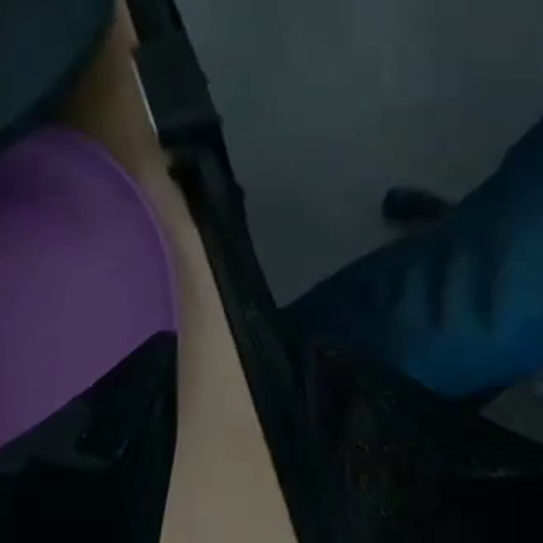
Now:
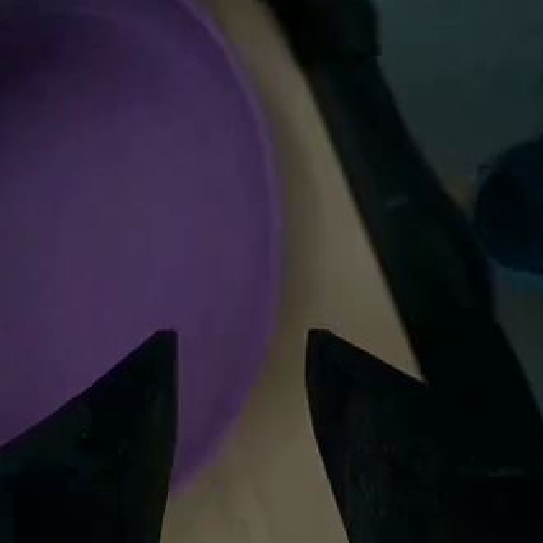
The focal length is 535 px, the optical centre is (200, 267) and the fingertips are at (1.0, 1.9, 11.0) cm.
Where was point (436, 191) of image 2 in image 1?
[275, 311]
